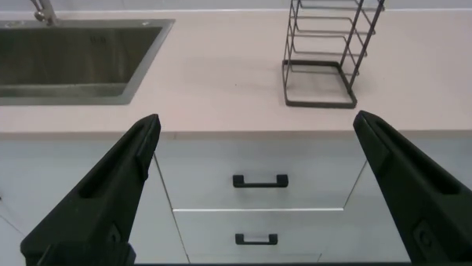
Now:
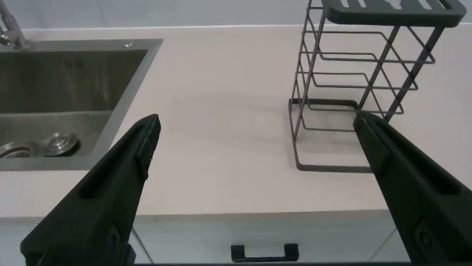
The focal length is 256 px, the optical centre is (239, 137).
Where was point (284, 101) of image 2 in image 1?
[277, 62]
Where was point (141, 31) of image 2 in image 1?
[156, 14]
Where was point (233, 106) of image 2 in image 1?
[235, 65]
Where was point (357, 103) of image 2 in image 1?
[339, 63]
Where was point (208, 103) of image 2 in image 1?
[215, 63]
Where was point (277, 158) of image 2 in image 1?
[270, 98]
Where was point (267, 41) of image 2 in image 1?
[267, 23]
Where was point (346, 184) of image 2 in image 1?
[325, 114]
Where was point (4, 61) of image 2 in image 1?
[37, 36]
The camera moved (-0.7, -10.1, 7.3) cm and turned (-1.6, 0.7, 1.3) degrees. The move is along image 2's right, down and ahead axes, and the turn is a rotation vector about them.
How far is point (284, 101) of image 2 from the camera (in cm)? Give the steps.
Same point in image 1: (277, 62)
Lens distortion: small
Without the rotation = (277, 62) rotated by (1.6, -0.7, -1.3) degrees = (272, 53)
Parallax in y = 53 - 101 = -48 px
Pixels from centre = 53 - 137 = -84 px
Depth = (focal length * move down - pixels from centre * move ahead) / parallax = (256 * (-10.1) - (-84) * 7.3) / (-48) = (-2585.6 - (-613.2)) / (-48) = -1972.4 / (-48) = 41.1 cm
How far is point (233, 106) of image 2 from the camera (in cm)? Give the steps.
Same point in image 1: (235, 65)
Lens distortion: small
Without the rotation = (235, 65) rotated by (1.6, -0.7, -1.3) degrees = (230, 57)
Parallax in y = 57 - 106 = -49 px
Pixels from centre = 57 - 137 = -80 px
Depth = (focal length * move down - pixels from centre * move ahead) / parallax = (256 * (-10.1) - (-80) * 7.3) / (-49) = (-2585.6 - (-584)) / (-49) = -2001.6 / (-49) = 40.8 cm
